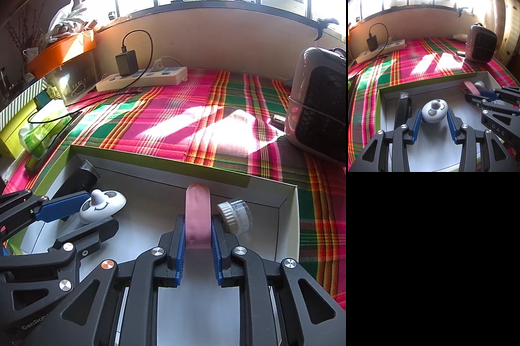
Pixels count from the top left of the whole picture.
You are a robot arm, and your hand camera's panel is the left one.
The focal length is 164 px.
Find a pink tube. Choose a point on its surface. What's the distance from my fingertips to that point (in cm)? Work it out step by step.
Where the fingertips would meet: pixel (197, 223), depth: about 12.9 cm
Pink tube: pixel (198, 213), depth: about 11.0 cm
Ahead = object depth - fingertip depth = 11.0 - 12.9 = -1.9 cm
Right of the fingertips: about 0.0 cm
Down from the fingertips: about -1.3 cm
Distance = sqrt(ahead^2 + right^2 + down^2) = sqrt((-1.9)^2 + 0.0^2 + (-1.3)^2) = 2.3 cm
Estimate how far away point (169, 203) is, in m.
0.141
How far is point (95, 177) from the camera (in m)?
0.149
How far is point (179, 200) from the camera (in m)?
0.142
